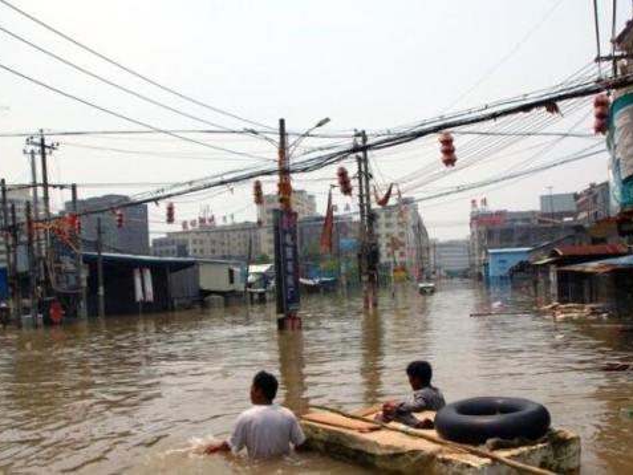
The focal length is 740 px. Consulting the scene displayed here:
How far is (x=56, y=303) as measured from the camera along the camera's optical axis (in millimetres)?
47762

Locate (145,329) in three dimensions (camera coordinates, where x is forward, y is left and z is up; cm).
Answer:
(4024, 929, -501)

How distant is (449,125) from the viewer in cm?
1935

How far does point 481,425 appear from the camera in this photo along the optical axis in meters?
7.04

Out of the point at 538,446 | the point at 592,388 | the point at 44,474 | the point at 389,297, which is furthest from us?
the point at 389,297

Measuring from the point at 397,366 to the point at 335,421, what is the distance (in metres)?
9.67

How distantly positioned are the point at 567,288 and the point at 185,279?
39.1 metres

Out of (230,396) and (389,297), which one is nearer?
(230,396)

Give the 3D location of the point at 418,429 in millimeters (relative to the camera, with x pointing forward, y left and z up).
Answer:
(7984, -1106, -2074)

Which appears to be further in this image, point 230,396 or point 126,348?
point 126,348

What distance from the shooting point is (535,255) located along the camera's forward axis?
69.5 meters

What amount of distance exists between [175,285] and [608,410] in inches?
2389

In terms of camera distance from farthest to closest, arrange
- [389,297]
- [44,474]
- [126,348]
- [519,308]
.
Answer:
[389,297]
[519,308]
[126,348]
[44,474]

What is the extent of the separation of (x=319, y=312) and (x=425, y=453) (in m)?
43.7

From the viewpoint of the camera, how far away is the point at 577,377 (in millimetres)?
14846

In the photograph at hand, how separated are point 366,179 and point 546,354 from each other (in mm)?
28781

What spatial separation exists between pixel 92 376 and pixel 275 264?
10.8m

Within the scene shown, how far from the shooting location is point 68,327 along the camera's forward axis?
4505 centimetres

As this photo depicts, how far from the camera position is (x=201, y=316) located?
53.9m

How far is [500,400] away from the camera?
7.76 m

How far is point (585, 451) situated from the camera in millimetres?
8651

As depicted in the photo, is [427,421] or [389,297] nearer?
[427,421]

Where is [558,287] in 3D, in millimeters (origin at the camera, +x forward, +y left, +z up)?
(43990, -14426, -2972)
